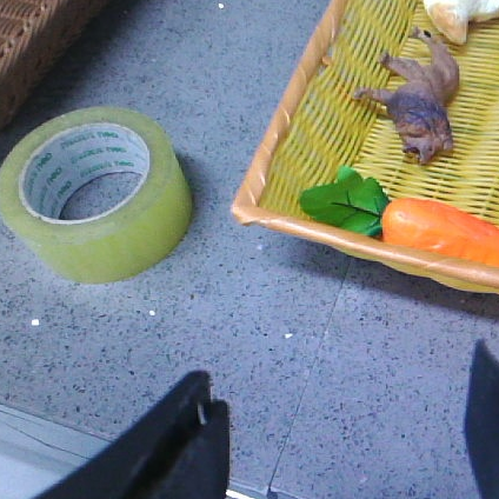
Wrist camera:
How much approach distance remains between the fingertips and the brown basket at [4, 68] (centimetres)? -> 31.3 centimetres more.
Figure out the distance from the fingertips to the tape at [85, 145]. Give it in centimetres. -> About 34.4 centimetres straight-line.
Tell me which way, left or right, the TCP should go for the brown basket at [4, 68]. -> For the brown basket at [4, 68], it's left.
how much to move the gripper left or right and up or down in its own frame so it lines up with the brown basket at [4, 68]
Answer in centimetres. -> The gripper should go 22.7 centimetres to the left and 4.7 centimetres up.
